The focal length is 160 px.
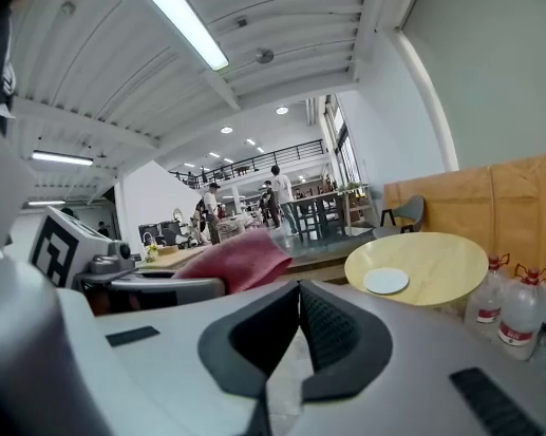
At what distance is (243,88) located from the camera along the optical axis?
2036 mm

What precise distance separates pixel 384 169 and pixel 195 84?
10.062ft

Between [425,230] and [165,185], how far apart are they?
21.973 ft

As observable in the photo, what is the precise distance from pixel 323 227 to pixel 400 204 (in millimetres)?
1619

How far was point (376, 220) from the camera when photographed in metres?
2.336

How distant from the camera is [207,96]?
6.682ft

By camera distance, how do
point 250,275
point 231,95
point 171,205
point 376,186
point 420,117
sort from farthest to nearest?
1. point 171,205
2. point 376,186
3. point 231,95
4. point 420,117
5. point 250,275

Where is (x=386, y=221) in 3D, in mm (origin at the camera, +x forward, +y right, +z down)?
(1732, 1453, 70)

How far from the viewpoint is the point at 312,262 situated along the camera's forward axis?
7.029ft

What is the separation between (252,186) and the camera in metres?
4.906

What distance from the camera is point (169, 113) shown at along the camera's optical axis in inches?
85.60

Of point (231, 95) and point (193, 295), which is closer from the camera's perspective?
point (193, 295)

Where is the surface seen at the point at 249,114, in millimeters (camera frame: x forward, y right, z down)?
(2401, -450, -1764)

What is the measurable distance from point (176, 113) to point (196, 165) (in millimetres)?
3082

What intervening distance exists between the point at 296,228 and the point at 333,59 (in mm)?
3149

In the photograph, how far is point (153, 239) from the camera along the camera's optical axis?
11.596ft

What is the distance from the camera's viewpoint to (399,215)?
1.500 meters

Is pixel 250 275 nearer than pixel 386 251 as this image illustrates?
Yes

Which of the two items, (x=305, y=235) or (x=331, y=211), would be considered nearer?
(x=331, y=211)

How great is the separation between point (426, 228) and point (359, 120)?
2.296 metres

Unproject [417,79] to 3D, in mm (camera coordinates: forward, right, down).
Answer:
(732, 1271, -1244)

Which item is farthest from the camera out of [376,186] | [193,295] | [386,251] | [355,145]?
[355,145]

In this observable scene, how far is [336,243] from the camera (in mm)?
2491
